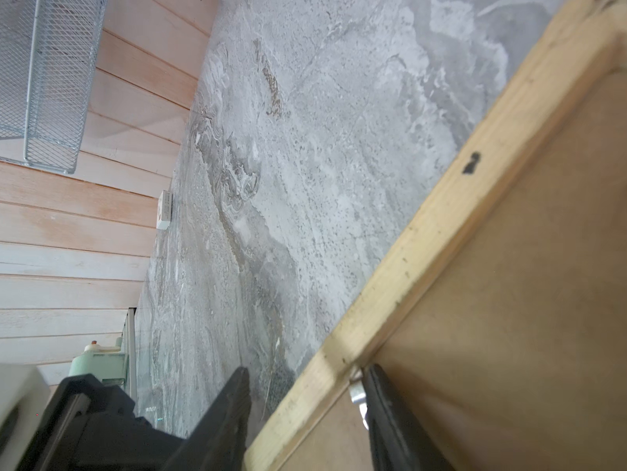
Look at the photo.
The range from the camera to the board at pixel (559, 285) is 2.6 inches.
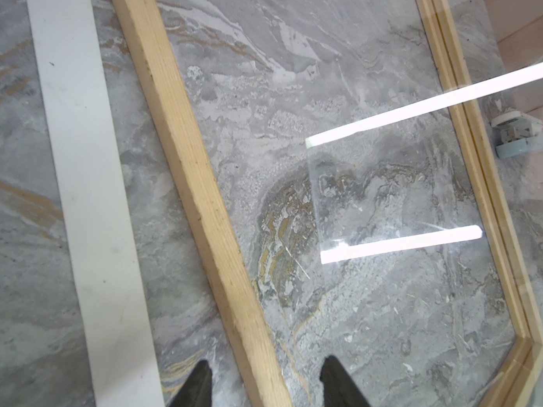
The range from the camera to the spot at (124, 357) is 4.4 inches.
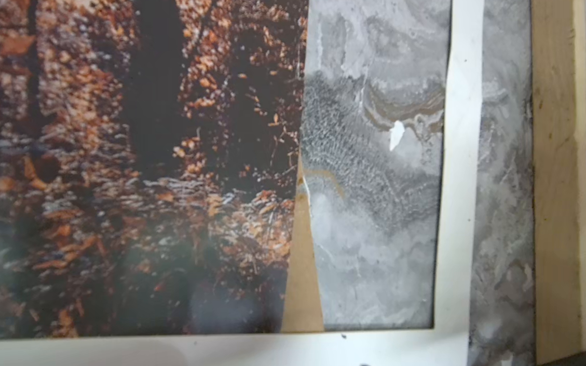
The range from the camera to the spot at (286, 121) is 4.7 inches.
